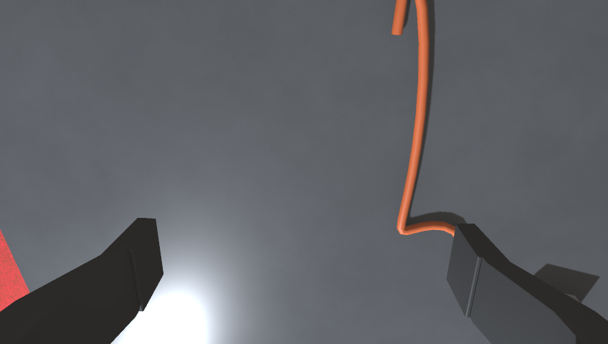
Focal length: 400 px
* **gripper tip distance to the spot at (x=127, y=122):** 169 millimetres
* **offset from gripper axis to the spot at (x=198, y=29):** left by 62 millimetres, up by 68 millimetres
* **the spot at (x=198, y=29) forward distance from tips along the gripper's axis:** 121 millimetres
* **Vertical gripper aim correction toward the spot at (x=72, y=254) (wrist cam):** down
* **the spot at (x=72, y=254) z distance from camera:** 303 millimetres
* **hand lateral shift for the spot at (x=72, y=254):** left by 175 millimetres
